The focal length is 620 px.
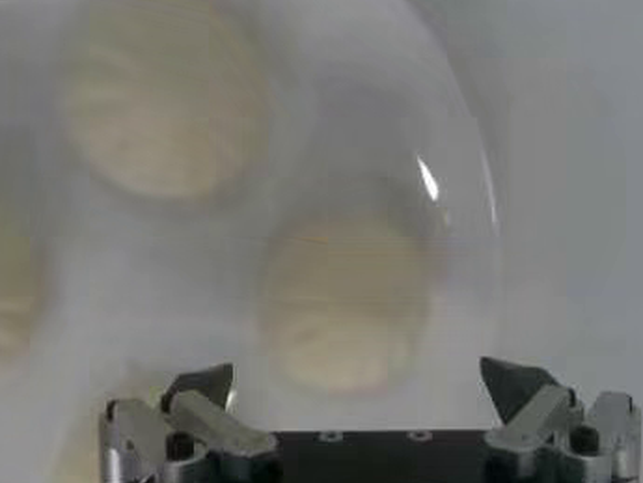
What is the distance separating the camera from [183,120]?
0.251 metres

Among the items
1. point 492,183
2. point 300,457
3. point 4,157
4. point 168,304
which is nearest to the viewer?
point 300,457

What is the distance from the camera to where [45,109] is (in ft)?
0.763

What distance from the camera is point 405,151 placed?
28.0 centimetres

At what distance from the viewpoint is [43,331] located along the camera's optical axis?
0.789ft

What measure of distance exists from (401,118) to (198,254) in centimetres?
10.8

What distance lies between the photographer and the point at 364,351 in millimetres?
290

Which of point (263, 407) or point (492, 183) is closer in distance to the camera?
point (263, 407)

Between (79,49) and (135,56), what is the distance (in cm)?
2.0

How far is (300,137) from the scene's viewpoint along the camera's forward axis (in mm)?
267

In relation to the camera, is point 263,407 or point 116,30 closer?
point 116,30

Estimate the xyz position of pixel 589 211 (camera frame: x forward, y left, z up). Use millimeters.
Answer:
(334, -148, 16)

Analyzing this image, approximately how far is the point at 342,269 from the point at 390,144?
0.200 feet

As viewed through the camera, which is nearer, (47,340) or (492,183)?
(47,340)

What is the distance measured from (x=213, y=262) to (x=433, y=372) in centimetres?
12.2

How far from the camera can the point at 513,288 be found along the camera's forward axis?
0.319 meters

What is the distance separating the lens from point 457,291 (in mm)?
300

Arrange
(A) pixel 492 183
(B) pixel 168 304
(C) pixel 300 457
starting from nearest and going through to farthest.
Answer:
(C) pixel 300 457
(B) pixel 168 304
(A) pixel 492 183

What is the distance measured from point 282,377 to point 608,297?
19.4 cm

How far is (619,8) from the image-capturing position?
1.074 ft

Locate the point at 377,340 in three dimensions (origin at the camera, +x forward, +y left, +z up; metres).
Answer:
(0.292, -0.027, -0.047)

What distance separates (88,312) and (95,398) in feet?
0.117

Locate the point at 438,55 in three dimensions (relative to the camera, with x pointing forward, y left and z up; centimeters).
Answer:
(27.5, -5.3, 8.4)
